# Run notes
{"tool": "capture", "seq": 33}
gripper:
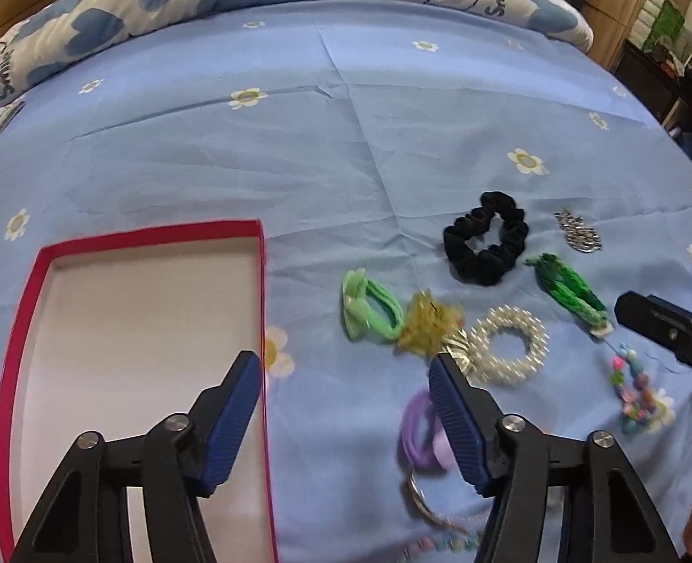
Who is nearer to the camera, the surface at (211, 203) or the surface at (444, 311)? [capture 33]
the surface at (444, 311)

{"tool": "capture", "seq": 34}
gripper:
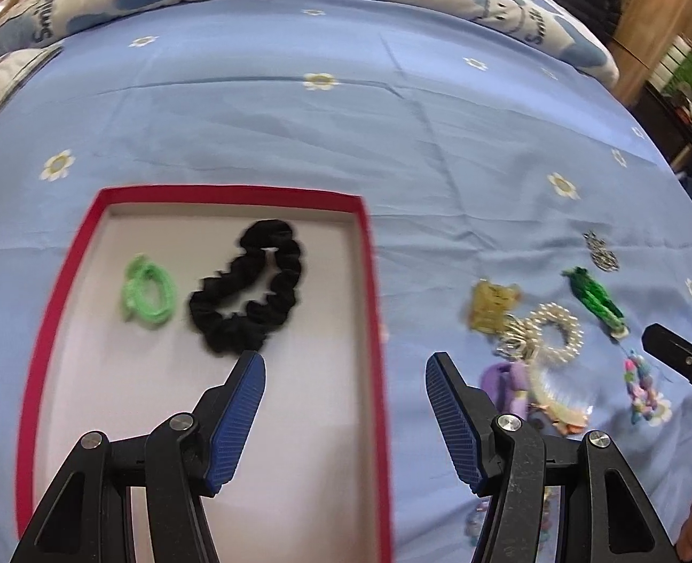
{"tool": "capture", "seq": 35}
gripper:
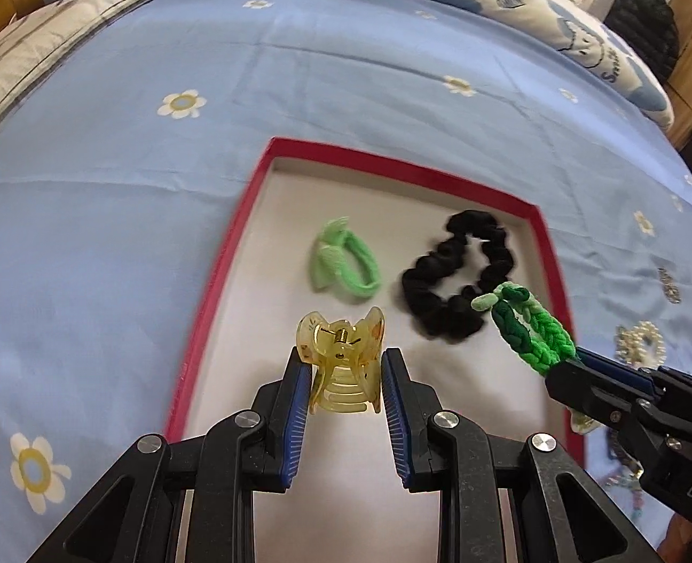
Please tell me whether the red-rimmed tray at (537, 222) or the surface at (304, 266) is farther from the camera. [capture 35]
the red-rimmed tray at (537, 222)

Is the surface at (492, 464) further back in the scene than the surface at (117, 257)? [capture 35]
nope

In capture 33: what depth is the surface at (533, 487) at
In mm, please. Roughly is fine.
51 mm

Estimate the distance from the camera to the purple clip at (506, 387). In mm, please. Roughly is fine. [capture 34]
193 mm

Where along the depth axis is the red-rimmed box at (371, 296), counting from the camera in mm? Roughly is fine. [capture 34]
199 mm

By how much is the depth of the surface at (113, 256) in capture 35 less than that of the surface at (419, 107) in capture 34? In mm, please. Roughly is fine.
186 mm

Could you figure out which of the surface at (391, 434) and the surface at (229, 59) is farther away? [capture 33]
the surface at (229, 59)

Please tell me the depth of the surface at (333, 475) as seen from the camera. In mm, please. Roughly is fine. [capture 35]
139 mm

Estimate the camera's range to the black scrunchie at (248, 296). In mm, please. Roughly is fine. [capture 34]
207 mm

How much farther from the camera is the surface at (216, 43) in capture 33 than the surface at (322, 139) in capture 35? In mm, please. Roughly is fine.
177 mm

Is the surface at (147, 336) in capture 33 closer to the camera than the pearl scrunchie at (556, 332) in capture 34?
yep

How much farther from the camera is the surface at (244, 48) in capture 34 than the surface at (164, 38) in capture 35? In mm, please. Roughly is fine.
71 mm

